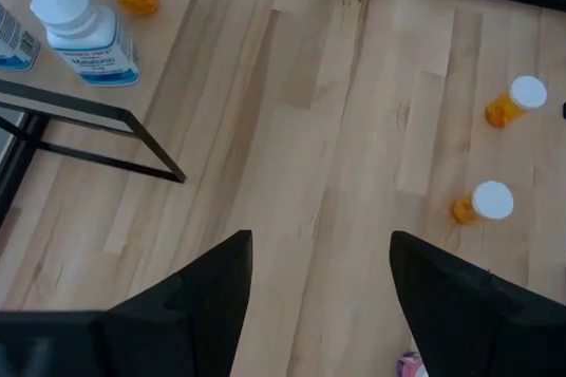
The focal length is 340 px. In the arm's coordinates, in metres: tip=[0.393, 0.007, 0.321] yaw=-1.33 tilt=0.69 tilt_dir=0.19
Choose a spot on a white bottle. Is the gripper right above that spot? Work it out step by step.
White bottle: at (88, 39)
Where the gripper would land: (294, 295)
Error right in the picture ≈ -0.163 m
Error up in the picture ≈ 0.174 m
Picture right, in the arm's axes = (cos(yaw), sin(yaw)) = (cos(-1.33), sin(-1.33)) = (0.238, -0.971)
Picture up, in the arm's axes = (-sin(yaw), cos(yaw)) = (0.971, 0.238)
Move = error right × picture right + error up × picture up = -0.163 × (0.238, -0.971) + 0.174 × (0.971, 0.238) = (0.130, 0.200) m
Target = tip + move = (0.393, 0.007) + (0.130, 0.200) = (0.523, 0.207) m
Distance to move = √(0.130² + 0.200²) = 0.239 m
Lined up (within 0.02 m)? 0.239 ≥ 0.02, so no
